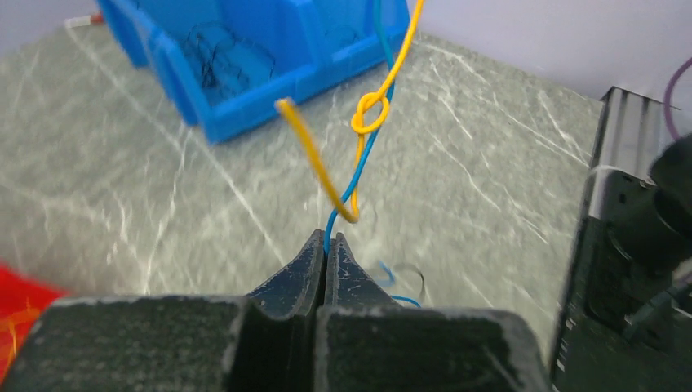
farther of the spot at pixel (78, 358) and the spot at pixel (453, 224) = The spot at pixel (453, 224).
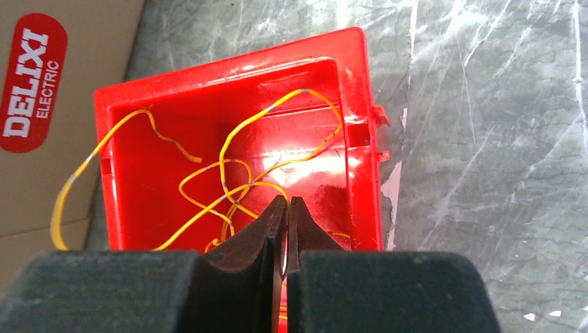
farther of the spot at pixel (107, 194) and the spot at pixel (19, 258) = The spot at pixel (19, 258).
